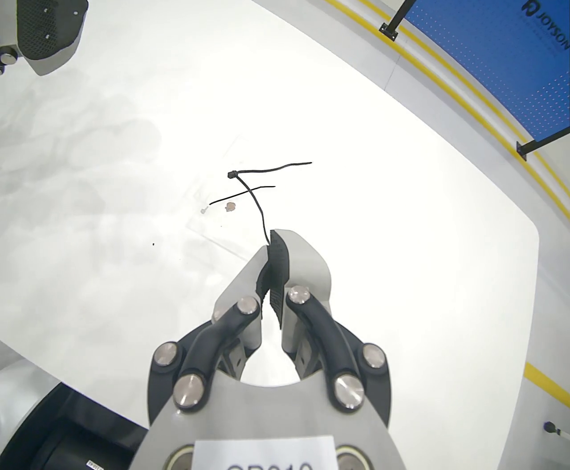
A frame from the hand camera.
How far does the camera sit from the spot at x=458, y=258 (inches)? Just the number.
13.4
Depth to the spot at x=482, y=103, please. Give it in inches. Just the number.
65.8
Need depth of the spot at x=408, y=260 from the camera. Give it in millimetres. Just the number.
313
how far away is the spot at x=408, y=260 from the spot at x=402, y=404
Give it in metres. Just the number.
0.190
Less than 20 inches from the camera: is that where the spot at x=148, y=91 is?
Yes.
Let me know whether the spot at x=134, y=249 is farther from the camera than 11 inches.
No.
